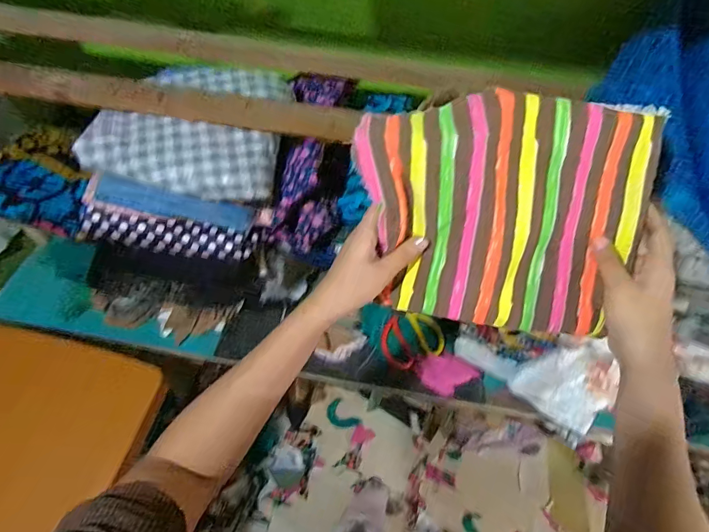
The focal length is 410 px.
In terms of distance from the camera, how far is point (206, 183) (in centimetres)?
50.2

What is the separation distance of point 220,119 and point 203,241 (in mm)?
166

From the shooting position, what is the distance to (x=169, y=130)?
0.521m

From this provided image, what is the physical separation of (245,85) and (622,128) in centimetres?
45.5

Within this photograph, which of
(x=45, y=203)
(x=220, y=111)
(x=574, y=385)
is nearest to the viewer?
(x=220, y=111)

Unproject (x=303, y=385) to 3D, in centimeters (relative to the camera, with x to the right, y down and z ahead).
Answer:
(-16.4, 39.1, 133.1)

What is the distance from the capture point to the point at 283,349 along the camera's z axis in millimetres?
373

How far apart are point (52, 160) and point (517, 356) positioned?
0.926 metres

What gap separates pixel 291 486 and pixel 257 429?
3.188ft

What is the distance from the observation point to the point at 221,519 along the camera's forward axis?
1.160 meters

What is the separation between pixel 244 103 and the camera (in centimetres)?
51.9

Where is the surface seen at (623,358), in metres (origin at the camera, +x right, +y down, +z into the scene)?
(0.224, 0.077, 0.329)

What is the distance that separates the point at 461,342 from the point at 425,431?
2.067 ft

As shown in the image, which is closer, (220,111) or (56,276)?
(220,111)

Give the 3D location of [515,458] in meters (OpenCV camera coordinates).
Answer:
(0.492, 0.586, 1.213)

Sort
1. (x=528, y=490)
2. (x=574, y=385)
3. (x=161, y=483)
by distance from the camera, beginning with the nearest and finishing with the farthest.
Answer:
(x=161, y=483)
(x=574, y=385)
(x=528, y=490)

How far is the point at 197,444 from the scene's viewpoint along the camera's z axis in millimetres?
345

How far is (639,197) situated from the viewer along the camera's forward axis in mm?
335

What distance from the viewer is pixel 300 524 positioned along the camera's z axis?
1155mm

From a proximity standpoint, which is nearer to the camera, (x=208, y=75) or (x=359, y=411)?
(x=208, y=75)

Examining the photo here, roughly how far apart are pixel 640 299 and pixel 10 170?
0.949 m

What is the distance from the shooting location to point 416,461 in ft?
4.044

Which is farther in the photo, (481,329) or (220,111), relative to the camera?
(481,329)
